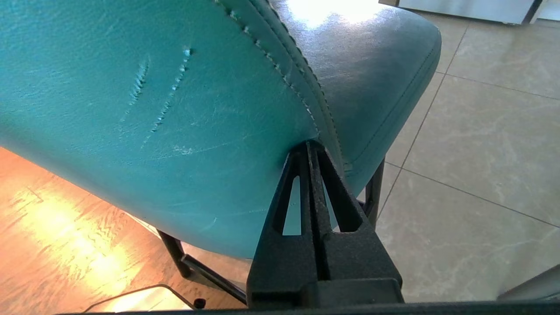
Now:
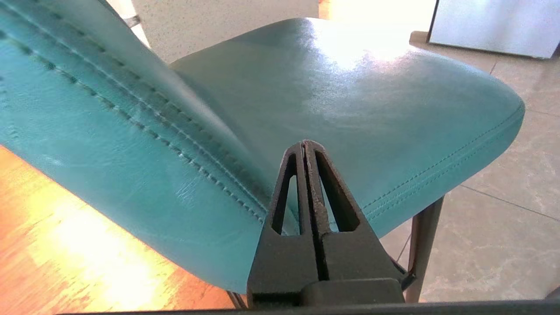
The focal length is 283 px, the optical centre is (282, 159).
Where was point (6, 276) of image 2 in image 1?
out of view
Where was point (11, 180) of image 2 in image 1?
out of view
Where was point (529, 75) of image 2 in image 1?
[499, 44]
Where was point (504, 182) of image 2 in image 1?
[466, 170]
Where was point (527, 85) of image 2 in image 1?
[495, 56]
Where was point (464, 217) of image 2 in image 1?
[425, 212]
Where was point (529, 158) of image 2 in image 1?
[492, 142]
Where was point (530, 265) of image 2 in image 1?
[485, 263]
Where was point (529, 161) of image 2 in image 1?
[492, 145]
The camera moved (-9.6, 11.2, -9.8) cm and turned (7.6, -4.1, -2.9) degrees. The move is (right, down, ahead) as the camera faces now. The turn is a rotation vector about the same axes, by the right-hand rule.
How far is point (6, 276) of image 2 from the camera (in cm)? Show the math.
In image 1: out of view, so can't triangulate
Estimated depth ≈ 87.1 cm
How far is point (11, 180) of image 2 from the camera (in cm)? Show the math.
In image 1: out of view, so can't triangulate
Estimated depth ≈ 121.4 cm
